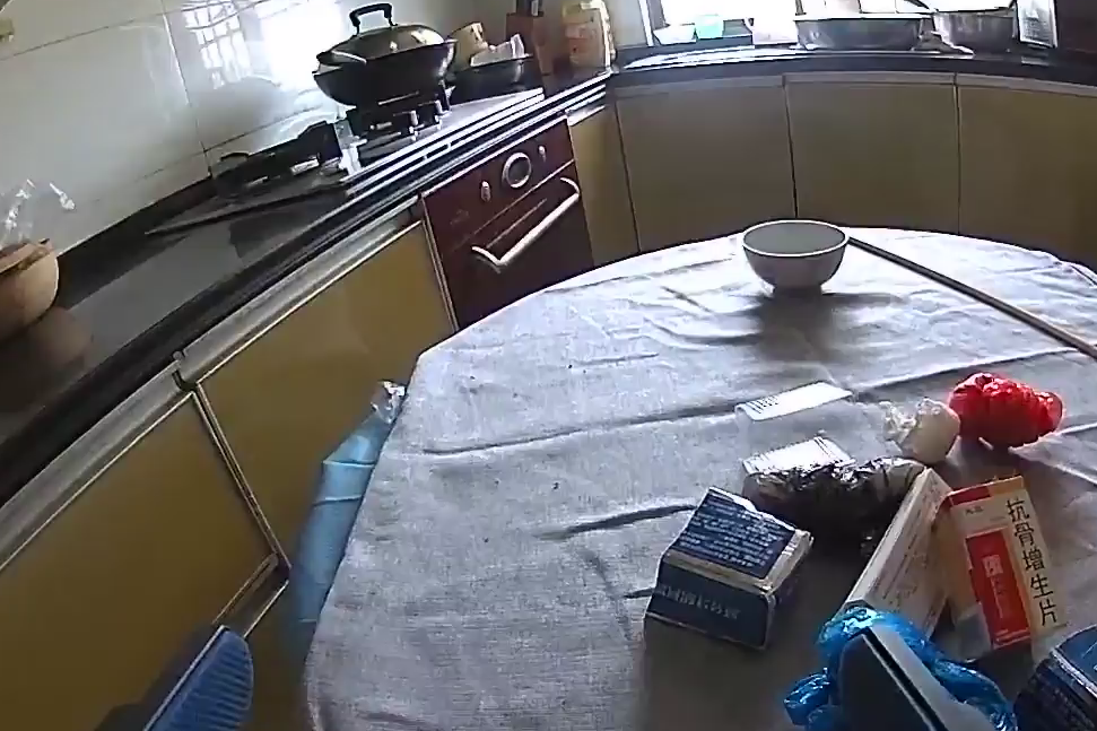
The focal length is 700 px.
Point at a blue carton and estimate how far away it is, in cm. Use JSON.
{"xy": [721, 581], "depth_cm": 34.4}
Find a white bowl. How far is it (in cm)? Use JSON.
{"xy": [790, 264], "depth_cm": 65.4}
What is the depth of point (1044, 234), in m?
1.330
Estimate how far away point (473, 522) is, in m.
0.488
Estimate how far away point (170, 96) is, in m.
1.048
